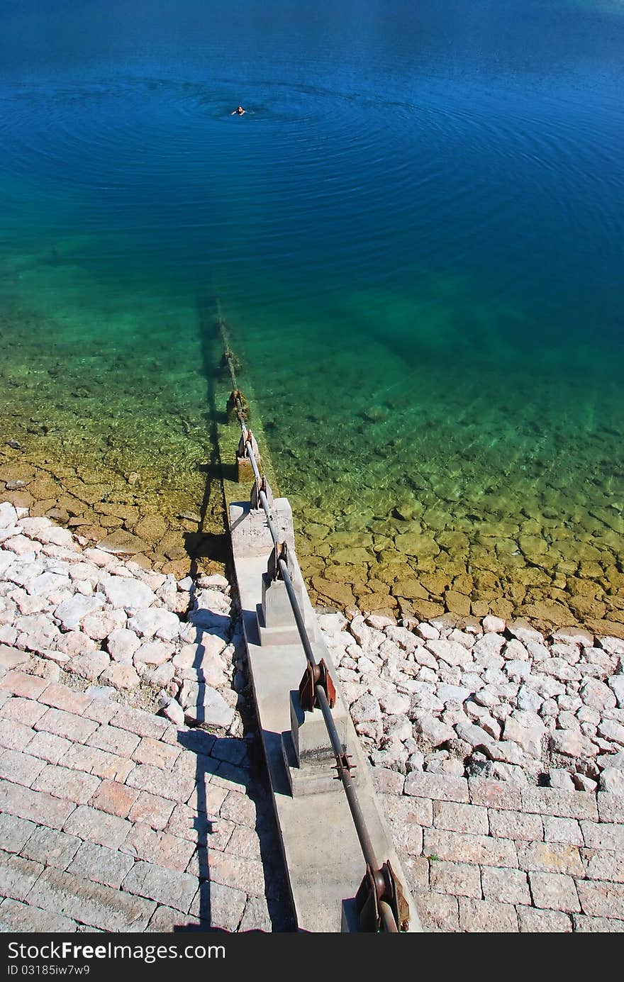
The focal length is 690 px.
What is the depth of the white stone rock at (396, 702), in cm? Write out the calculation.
Edges: (379, 703), (410, 703)
Actual size ≈ 37.0 cm
Size in the image = 410 − 379 = 31 px
Distance = focal length × actual size ÷ size in the image = 690 × 37.0 ÷ 31 = 823.5 cm
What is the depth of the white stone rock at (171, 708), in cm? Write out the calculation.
Edges: (160, 695), (184, 724)
Actual size ≈ 41.5 cm
Size in the image = √((184 − 160)² + (724 − 695)²) = 38 px
Distance = focal length × actual size ÷ size in the image = 690 × 41.5 ÷ 38 = 753.6 cm
